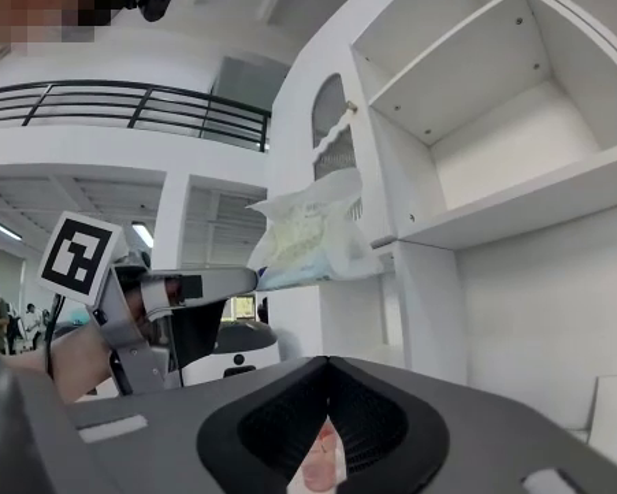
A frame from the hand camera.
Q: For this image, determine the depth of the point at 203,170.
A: 187.6 cm
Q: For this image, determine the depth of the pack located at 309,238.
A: 17.8 cm
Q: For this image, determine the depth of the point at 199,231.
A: 331.8 cm
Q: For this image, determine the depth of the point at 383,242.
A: 34.3 cm
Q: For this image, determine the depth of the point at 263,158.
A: 223.8 cm
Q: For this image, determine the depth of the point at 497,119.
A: 33.3 cm
